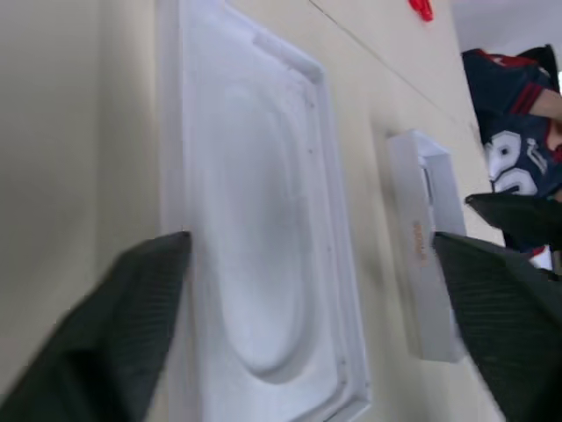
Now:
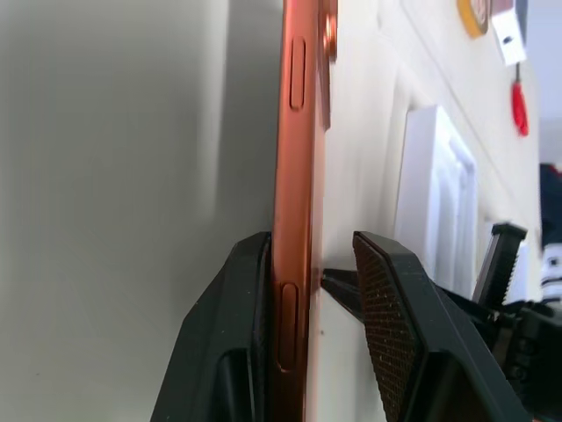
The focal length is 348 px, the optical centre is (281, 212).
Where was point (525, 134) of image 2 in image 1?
[429, 18]
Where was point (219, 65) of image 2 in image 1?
out of view
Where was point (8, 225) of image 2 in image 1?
out of view
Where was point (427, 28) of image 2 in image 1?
out of view
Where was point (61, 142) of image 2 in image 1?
out of view
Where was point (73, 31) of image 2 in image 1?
out of view
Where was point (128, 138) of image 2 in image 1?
out of view
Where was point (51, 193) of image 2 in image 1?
out of view
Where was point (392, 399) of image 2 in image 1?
on the gripper
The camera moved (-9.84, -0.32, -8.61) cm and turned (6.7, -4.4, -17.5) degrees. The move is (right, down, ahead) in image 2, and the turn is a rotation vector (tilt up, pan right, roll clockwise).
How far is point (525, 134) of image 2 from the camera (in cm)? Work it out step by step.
In image 1: (429, 18)
Lens distortion: small
With the camera's turn undone = (429, 18) rotated by (-6.7, 4.4, 17.5) degrees = (499, 117)
Disparity in x = 499 - 525 = -26 px
Pixels from centre = 499 - 281 = 218 px
Depth = (focal length * move right - pixels from centre * move ahead) / disparity = (348 * (-9.84) - 218 * (-8.61)) / (-26) = (-3424.32 - (-1876.98)) / (-26) = -1547.34 / (-26) = 59.5 cm
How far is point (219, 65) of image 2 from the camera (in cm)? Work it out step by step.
In image 1: out of view, so can't triangulate
Depth by eye ≈ 12.7 cm
